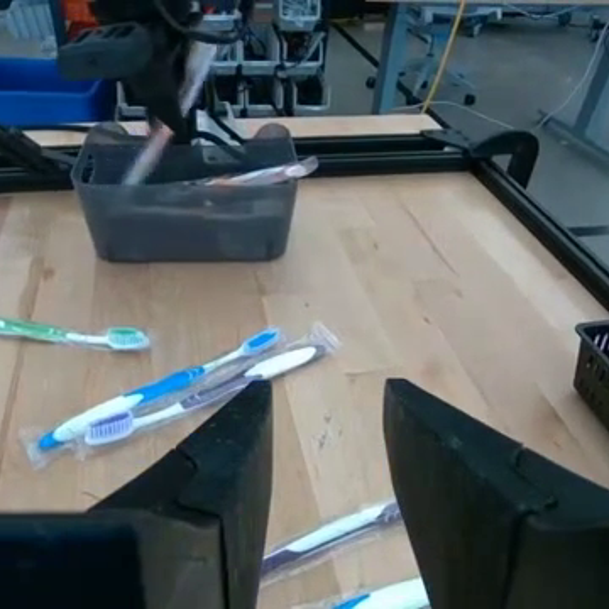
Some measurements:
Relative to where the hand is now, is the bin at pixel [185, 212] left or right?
Left, I think.

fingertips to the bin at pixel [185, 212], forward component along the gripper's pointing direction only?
About 37.4 cm along the axis.

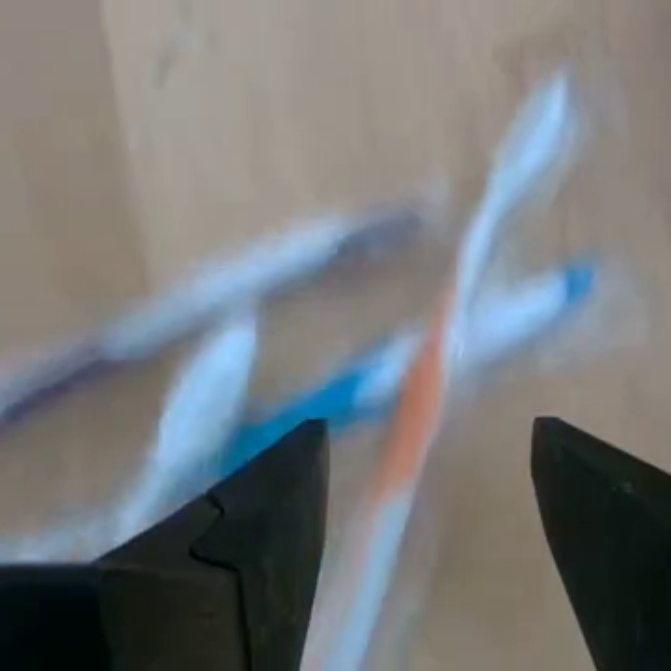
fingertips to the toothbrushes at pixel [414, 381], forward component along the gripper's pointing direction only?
About 4.1 cm along the axis.

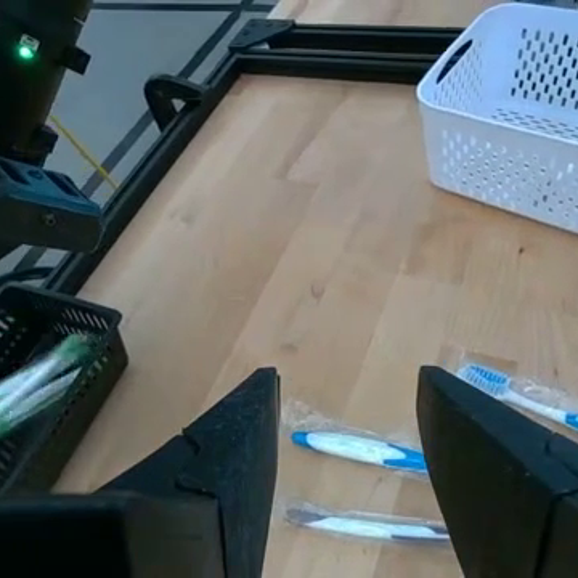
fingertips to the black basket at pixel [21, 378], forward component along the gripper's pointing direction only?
About 22.0 cm along the axis.

